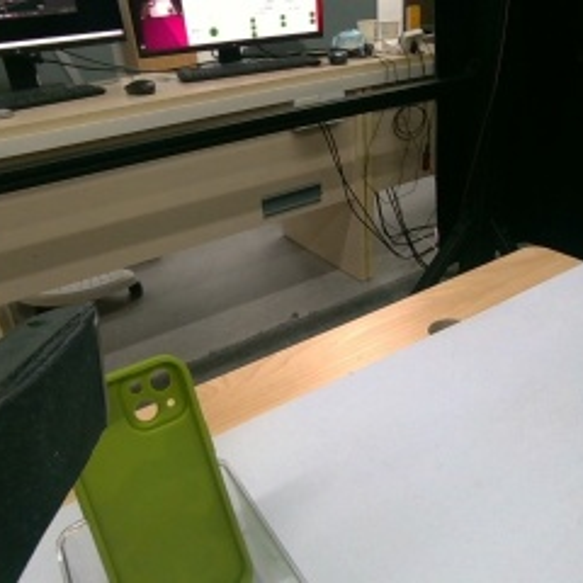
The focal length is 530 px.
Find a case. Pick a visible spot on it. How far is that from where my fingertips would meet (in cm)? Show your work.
Where the fingertips would meet: at (335, 326), depth ~ 11.4 cm
Case: at (159, 487), depth ~ 30.0 cm
Ahead = object depth - fingertip depth = 30.0 - 11.4 = 18.6 cm
Right of the fingertips ~ -8.5 cm
Down from the fingertips ~ 10.4 cm
Distance = sqrt(ahead**2 + right**2 + down**2) = sqrt(18.6**2 + (-8.5)**2 + 10.4**2) = 22.9 cm
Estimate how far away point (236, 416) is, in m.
0.490
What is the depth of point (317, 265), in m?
2.082
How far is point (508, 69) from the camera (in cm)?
133.6
